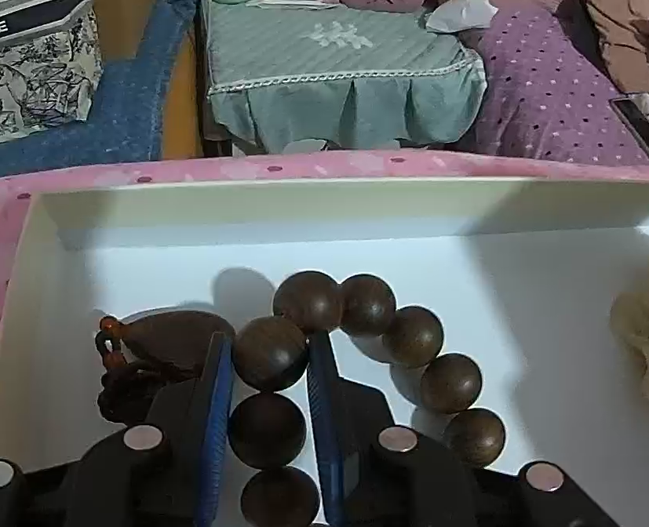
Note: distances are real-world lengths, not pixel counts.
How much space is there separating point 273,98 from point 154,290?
0.60m

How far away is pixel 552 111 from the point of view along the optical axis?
0.68 meters

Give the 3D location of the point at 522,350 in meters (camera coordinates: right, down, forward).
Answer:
(0.074, 0.033, 0.168)

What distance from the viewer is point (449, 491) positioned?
0.07m

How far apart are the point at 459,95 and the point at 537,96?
0.14 metres

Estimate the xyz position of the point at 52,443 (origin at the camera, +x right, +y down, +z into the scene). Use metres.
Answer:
(-0.083, 0.059, 0.127)

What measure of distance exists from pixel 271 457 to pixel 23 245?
94 mm

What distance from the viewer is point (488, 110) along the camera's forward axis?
751mm

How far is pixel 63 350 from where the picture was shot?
0.14 m

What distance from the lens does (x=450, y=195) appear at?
16.7 cm

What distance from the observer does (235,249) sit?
0.17 metres

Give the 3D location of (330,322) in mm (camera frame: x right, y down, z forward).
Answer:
(2, 16, 130)

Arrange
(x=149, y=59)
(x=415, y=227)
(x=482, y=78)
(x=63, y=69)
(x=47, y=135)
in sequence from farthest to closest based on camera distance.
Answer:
(x=482, y=78)
(x=149, y=59)
(x=47, y=135)
(x=63, y=69)
(x=415, y=227)

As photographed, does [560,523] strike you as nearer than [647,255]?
Yes

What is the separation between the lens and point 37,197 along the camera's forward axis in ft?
0.44

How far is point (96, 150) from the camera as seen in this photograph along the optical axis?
54.9cm

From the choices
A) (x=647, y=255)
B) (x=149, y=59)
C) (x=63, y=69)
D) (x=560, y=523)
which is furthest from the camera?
(x=149, y=59)

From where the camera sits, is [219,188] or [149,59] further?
[149,59]

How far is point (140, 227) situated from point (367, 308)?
0.260 feet

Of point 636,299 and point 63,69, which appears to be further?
point 63,69

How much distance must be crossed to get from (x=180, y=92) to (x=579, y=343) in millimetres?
672

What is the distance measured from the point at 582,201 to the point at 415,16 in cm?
79.7

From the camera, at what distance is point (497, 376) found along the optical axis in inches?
6.35
